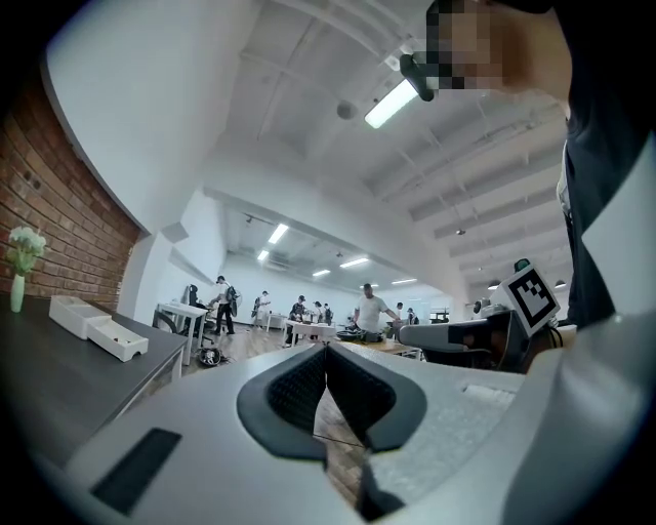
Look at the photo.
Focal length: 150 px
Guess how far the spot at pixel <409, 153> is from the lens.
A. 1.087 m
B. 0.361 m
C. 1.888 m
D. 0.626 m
C. 1.888 m
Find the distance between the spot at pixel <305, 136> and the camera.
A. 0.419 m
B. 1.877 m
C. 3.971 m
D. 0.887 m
B. 1.877 m
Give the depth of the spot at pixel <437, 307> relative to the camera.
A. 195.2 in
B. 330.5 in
A. 195.2 in
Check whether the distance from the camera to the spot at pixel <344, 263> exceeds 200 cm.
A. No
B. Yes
B. Yes
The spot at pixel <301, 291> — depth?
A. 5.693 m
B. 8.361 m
A. 5.693 m
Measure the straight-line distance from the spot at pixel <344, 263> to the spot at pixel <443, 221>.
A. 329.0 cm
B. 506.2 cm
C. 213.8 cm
A. 329.0 cm
